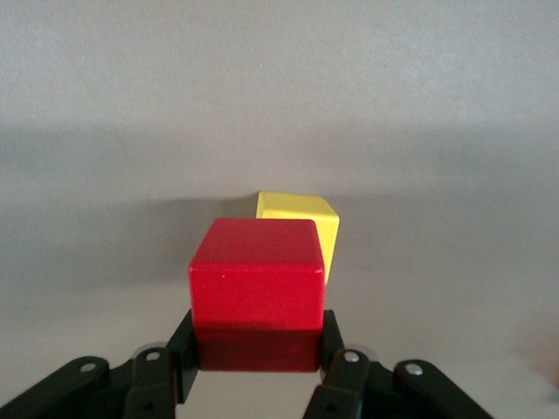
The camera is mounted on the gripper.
Question: Quick one: depth of the red block? No need to be exact. Answer in a sentence.
Answer: The red block sits about 12 centimeters away.

Question: To pick up the red block, how wide is it across? No need to be exact. Tell me briefly.
Answer: 5 centimeters or so.

Question: How far does the yellow cube lie from the point of view of this shot? No need to be exact. Answer in a sentence.
Answer: It's roughly 23 centimeters from the lens.

